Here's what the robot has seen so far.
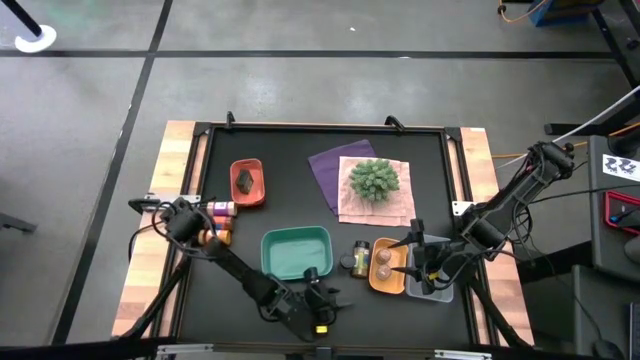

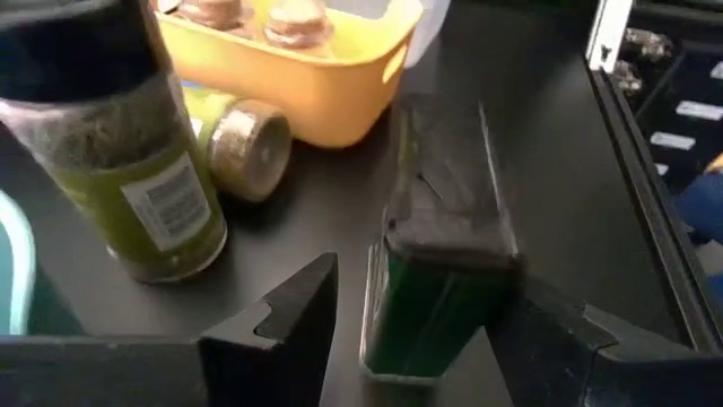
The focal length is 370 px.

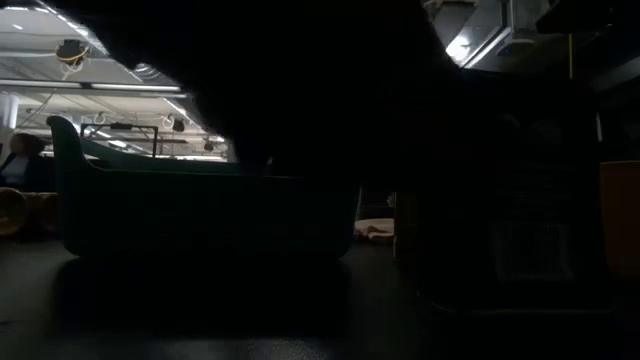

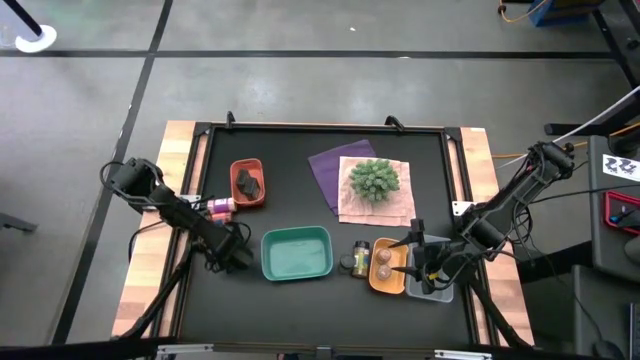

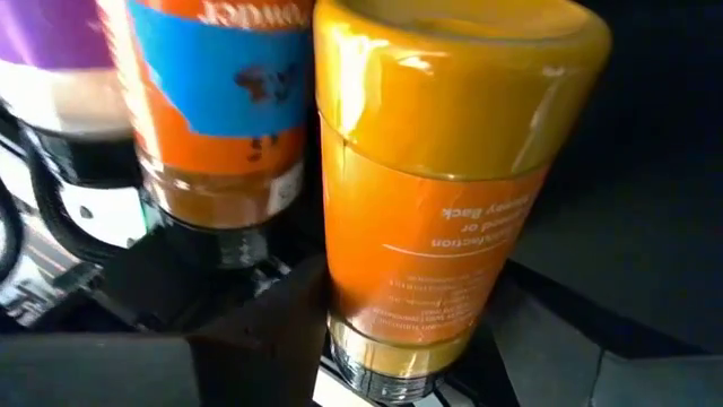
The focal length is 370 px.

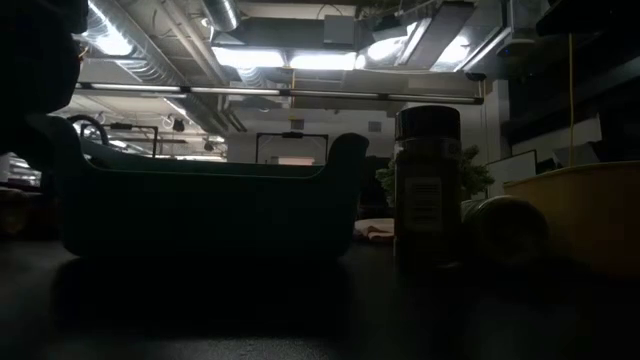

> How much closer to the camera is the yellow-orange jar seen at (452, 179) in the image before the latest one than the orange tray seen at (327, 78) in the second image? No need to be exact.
4 inches.
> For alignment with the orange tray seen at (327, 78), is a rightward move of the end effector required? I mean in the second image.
No.
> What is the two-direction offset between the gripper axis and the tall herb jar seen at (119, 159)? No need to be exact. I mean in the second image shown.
3 inches left and 1 inch up.
